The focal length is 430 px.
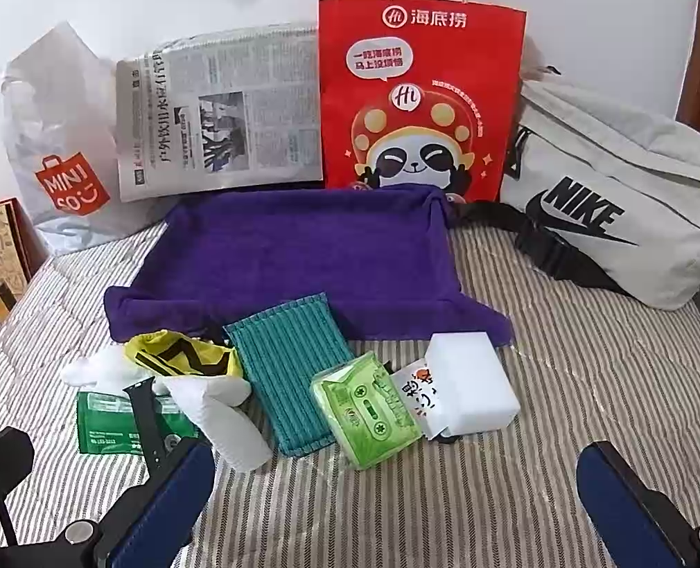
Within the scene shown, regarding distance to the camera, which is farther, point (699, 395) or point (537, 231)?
point (537, 231)

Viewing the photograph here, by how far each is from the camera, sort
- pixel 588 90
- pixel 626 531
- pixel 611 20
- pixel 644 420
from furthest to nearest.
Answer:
pixel 611 20 > pixel 588 90 > pixel 644 420 > pixel 626 531

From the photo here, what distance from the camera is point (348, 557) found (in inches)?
9.44

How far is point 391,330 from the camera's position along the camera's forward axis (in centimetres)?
37.9

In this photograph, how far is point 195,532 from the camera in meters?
0.255

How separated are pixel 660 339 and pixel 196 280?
51.5cm

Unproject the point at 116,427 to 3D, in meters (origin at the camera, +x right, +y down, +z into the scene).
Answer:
(-0.199, 0.114, 0.304)

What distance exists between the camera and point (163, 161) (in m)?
0.494

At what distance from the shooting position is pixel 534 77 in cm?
43.2

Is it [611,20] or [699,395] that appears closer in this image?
[699,395]

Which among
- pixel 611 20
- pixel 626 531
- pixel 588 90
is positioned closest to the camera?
pixel 626 531

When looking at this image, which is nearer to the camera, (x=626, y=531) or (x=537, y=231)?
(x=626, y=531)

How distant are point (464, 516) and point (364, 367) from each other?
0.424 feet

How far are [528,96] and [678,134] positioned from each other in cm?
18.0

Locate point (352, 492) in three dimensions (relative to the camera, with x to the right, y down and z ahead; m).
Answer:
(-0.001, 0.148, 0.277)

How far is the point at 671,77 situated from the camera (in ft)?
1.557

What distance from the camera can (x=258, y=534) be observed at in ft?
0.832

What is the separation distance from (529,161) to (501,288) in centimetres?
16.2

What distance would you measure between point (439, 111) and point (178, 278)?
0.353 metres

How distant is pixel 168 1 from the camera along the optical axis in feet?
1.502

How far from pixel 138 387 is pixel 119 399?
2.3 cm

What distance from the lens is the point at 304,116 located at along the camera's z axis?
19.12 inches

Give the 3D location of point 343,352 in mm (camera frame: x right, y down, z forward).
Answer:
(-6, 55, 341)
